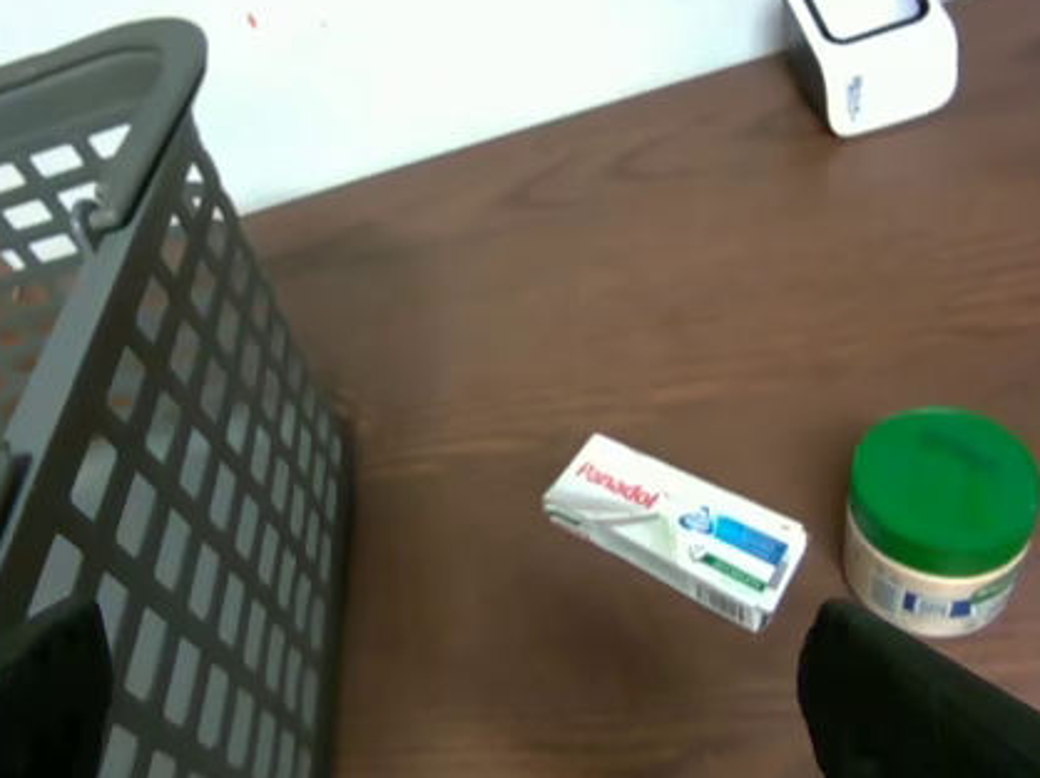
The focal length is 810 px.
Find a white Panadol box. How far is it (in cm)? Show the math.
Location: (717, 545)
Edge pixels: (567, 472), (787, 583)
Apparent size = sqrt((787 - 567)**2 + (583 - 472)**2) = 246 px
Actual size ~ 11.9 cm
Depth = focal length * actual size / apparent size = 810 * 11.9 / 246 = 39.2 cm
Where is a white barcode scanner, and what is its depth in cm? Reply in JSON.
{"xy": [874, 41], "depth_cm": 54.0}
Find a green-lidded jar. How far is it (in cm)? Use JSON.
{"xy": [944, 488], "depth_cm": 30.8}
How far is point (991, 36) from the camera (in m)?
0.604
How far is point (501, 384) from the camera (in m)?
0.527
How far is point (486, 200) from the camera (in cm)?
66.2
